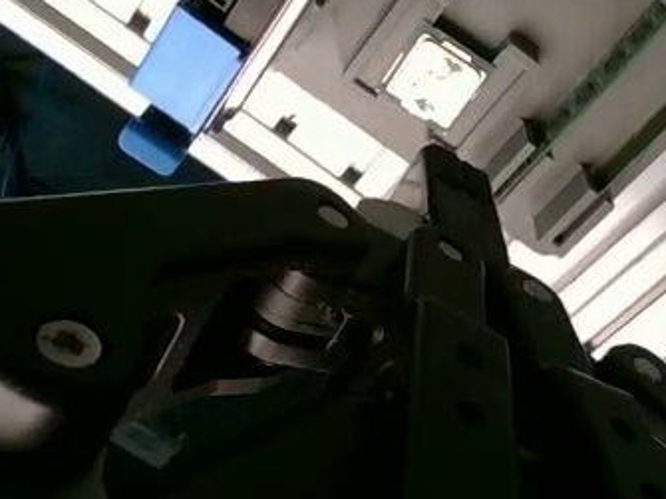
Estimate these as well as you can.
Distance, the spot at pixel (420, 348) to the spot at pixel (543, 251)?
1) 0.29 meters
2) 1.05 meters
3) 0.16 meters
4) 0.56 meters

1

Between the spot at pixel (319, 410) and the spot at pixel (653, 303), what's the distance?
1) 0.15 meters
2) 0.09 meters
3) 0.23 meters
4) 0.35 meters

4

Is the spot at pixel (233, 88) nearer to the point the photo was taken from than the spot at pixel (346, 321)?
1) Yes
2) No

2

